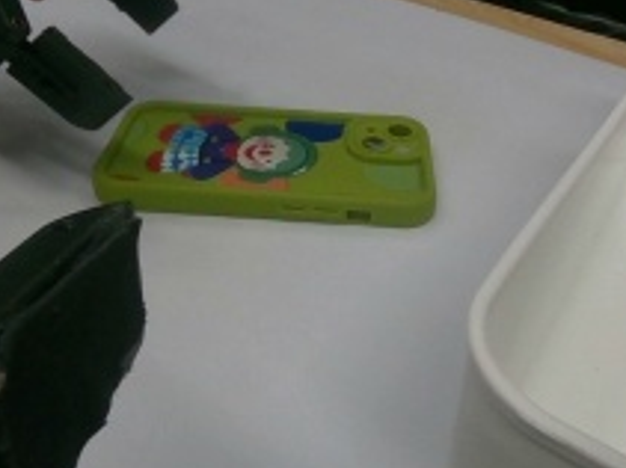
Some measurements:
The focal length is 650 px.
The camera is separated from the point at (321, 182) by 29 cm.
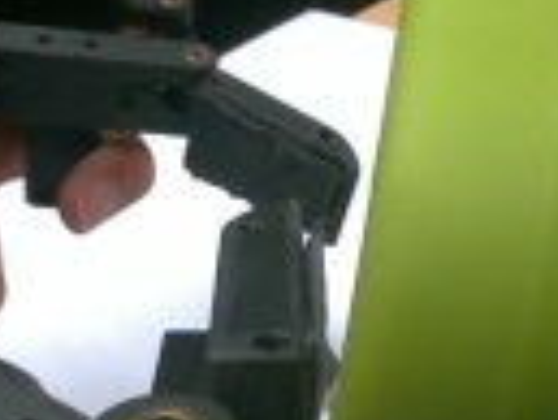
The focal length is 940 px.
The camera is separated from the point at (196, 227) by 49 cm.
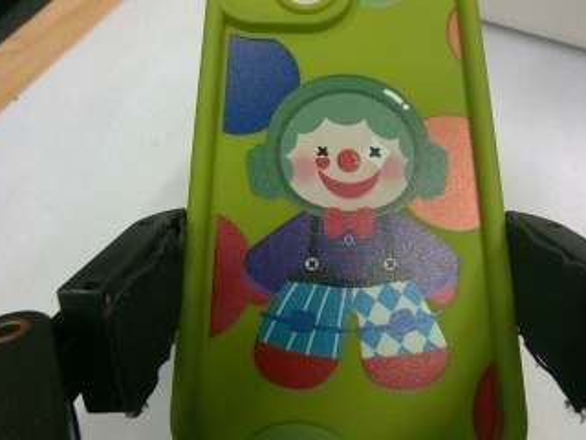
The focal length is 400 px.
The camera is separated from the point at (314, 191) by 9 cm.
